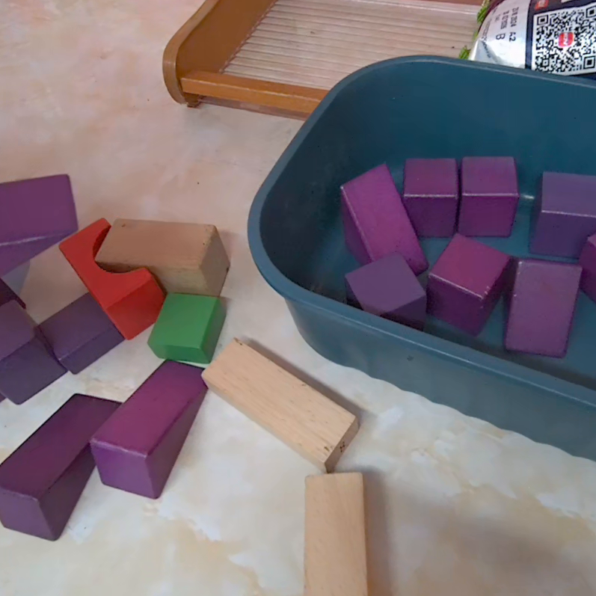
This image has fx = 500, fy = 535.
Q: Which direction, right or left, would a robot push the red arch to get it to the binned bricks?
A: right
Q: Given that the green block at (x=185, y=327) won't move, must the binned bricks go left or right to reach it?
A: left
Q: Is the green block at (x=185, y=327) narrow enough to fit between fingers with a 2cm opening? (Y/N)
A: N
